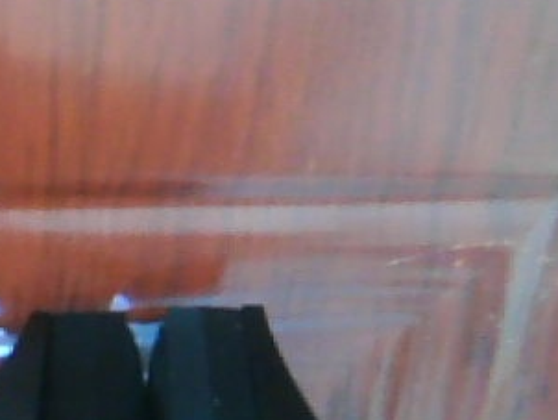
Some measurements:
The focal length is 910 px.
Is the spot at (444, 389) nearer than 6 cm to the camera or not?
No
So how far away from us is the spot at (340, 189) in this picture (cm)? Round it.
12 cm
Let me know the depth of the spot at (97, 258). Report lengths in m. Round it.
0.12 m
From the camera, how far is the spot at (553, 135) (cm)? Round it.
13 cm
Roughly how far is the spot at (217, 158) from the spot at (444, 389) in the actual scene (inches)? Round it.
2 in
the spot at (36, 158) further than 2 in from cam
Yes
